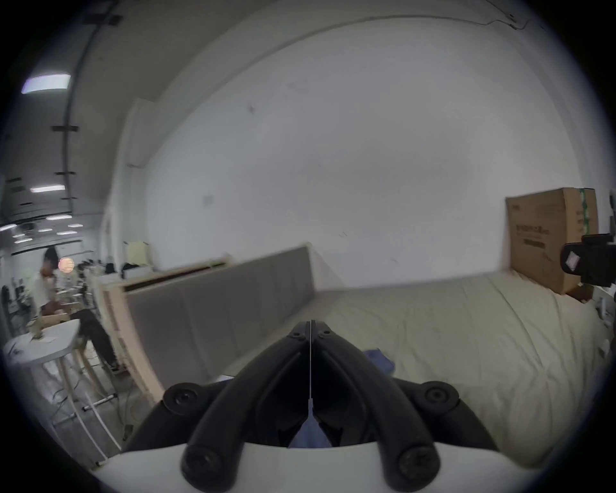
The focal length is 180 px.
which one is more distant the surface at (363, 119) or the surface at (218, 297) Answer: the surface at (363, 119)
Depth check: is the surface at (347, 329) in front of the surface at (205, 252) from the camera's point of view? Answer: yep
Tell me which of the surface at (398, 145) and the surface at (427, 313) sits nearer to the lens. Answer: the surface at (427, 313)
